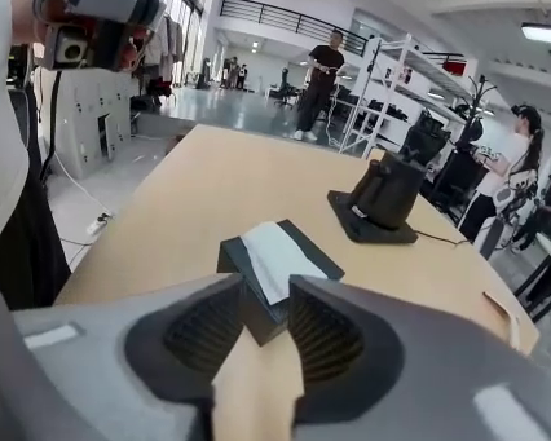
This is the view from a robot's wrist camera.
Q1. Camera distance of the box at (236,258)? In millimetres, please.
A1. Its depth is about 217 millimetres.

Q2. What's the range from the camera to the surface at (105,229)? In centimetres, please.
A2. I'd say 25.7 centimetres.

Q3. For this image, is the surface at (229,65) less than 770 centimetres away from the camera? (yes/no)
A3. Yes

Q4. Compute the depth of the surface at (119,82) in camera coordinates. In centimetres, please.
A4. The camera is 121.1 centimetres from the surface at (119,82).

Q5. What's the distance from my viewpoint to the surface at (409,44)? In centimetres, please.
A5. Looks like 132.7 centimetres.

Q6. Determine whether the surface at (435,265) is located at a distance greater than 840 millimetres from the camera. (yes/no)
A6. No

